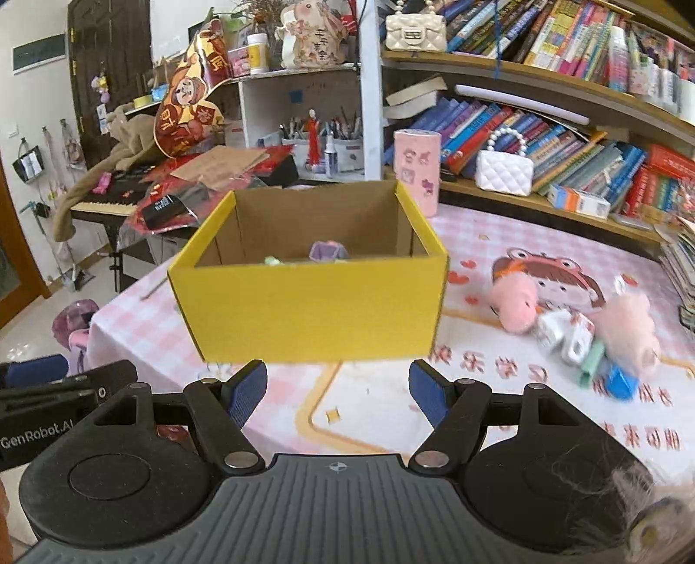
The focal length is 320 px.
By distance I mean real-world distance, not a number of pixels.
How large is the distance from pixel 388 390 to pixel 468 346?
0.11 metres

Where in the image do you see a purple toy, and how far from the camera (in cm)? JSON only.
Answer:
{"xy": [328, 250], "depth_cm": 42.0}

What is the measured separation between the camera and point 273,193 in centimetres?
42.4

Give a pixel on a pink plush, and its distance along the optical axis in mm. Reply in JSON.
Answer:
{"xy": [515, 303], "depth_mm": 319}

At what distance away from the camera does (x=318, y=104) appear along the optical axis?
94.4cm

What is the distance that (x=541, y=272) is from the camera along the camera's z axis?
43.1cm

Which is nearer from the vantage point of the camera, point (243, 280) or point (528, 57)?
point (243, 280)

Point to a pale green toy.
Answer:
[273,261]

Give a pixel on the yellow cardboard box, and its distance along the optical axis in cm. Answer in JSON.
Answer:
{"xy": [312, 303], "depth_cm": 27.1}

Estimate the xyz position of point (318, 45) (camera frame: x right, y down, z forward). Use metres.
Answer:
(-0.038, -0.538, 0.570)

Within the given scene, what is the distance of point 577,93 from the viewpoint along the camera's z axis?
0.46 meters

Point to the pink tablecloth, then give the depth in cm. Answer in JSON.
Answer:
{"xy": [373, 403], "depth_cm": 27.5}

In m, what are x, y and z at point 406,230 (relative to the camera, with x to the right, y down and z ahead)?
(0.088, -0.072, 0.393)

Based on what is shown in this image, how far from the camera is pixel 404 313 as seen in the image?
280 millimetres

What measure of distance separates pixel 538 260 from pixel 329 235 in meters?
0.35

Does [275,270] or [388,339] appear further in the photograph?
[388,339]

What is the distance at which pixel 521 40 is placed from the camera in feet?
1.48

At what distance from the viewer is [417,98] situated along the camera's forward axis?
60.0cm

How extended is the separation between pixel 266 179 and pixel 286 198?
0.32 m

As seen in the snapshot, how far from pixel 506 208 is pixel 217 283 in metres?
0.63

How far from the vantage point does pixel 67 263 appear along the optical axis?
1.81m

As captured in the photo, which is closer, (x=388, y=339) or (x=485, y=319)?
(x=388, y=339)
